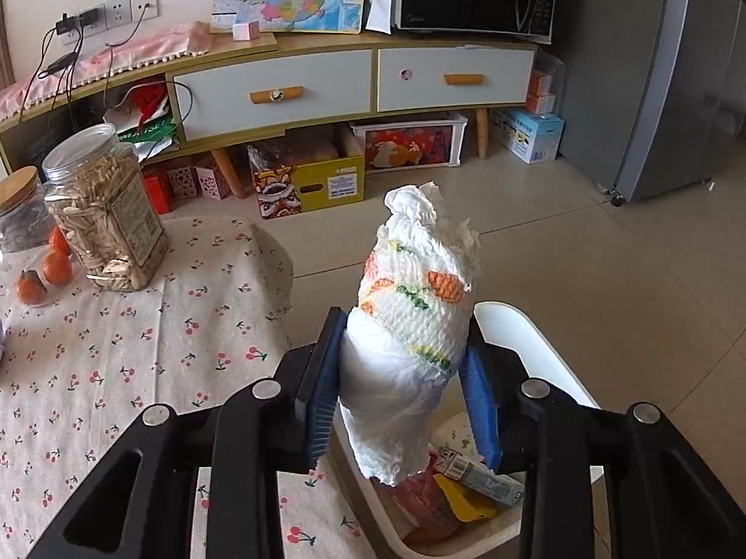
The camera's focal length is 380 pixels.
**Question:** Tell me the width of the rolled-up diaper at (407, 329) in the real world. I need it in centimetres. Answer in JSON.
**Answer:** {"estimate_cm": 3.4}

**Question:** Which one is deeper in the image, the rolled-up diaper at (407, 329) or the white bin at (529, 342)? Answer in JSON.
**Answer:** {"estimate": "white bin"}

